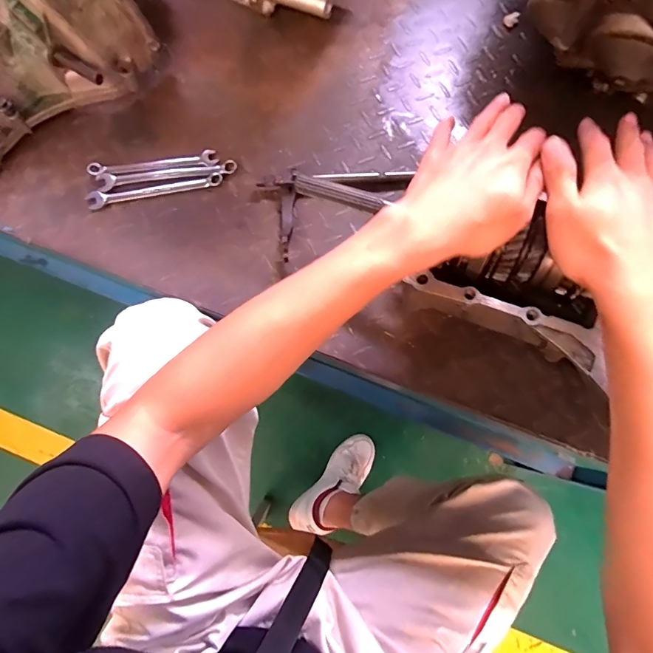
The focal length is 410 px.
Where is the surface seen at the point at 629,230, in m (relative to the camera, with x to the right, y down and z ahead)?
(0.213, -0.068, 0.289)

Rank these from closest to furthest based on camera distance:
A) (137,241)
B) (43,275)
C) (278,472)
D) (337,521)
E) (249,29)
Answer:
(137,241) < (249,29) < (337,521) < (278,472) < (43,275)

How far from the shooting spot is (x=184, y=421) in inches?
12.07

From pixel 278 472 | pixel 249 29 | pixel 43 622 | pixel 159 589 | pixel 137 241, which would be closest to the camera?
pixel 43 622

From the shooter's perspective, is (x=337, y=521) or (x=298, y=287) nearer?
(x=298, y=287)

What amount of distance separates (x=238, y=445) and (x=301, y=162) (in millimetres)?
358

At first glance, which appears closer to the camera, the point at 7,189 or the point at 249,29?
the point at 7,189

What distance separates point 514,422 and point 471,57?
1.569 ft

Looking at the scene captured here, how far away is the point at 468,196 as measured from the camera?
0.30 meters

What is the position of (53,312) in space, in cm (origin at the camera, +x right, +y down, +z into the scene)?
(-90.4, -4.5, 136.0)

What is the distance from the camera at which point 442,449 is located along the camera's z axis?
1.11 metres

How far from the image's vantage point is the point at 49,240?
0.49m

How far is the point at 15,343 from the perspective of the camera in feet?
4.46

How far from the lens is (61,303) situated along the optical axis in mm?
1362

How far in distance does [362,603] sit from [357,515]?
0.29m

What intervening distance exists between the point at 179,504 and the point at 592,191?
454mm

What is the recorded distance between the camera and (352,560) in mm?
620

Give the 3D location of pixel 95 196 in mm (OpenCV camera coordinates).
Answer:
(-282, -159, 501)

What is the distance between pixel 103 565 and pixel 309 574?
0.33 metres

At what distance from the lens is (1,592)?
217mm

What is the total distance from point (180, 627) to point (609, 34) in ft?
2.48

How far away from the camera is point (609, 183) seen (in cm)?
30.8
